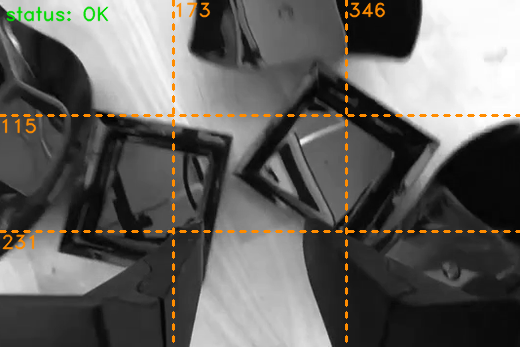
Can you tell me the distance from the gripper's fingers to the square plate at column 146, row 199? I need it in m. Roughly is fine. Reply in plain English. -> Straight-line range from the fingertips to the square plate at column 146, row 199: 0.06 meters.
